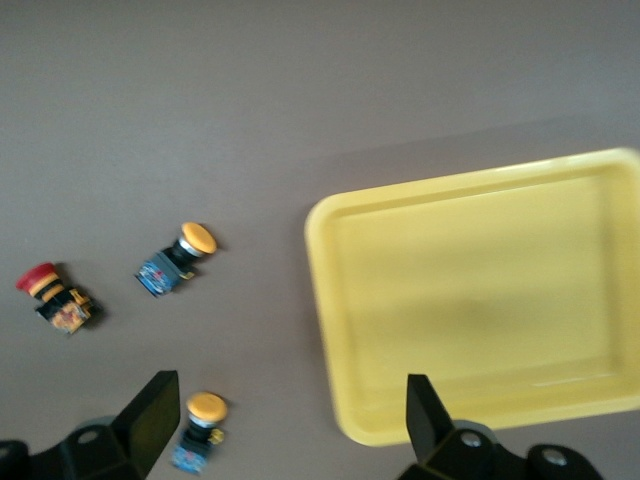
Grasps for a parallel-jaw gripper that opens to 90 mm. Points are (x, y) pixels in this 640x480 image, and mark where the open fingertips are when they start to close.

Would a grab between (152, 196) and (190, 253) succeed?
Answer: No

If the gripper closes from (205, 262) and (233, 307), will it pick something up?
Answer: No

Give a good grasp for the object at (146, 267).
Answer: [[162, 238], [202, 281]]

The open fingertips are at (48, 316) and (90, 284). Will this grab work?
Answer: Yes

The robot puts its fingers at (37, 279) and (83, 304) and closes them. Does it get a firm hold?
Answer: No

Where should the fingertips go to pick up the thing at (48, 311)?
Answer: [[41, 261], [88, 331]]

